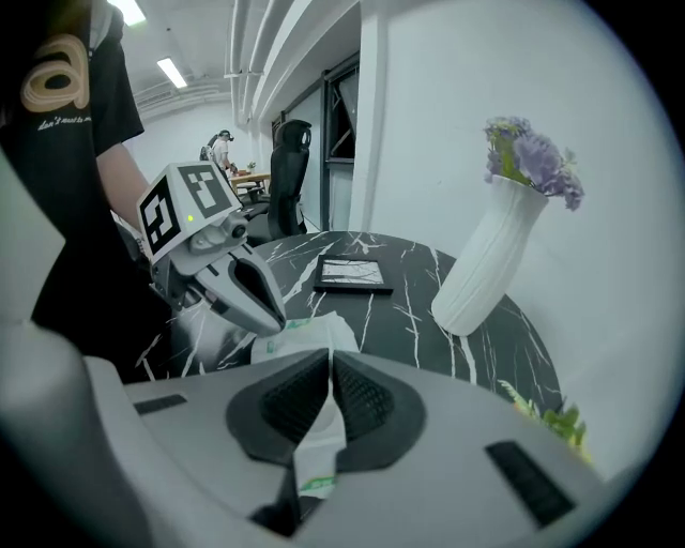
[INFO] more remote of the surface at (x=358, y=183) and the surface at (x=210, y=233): surface at (x=358, y=183)
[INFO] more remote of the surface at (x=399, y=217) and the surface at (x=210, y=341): surface at (x=399, y=217)
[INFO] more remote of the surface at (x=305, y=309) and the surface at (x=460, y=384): surface at (x=305, y=309)
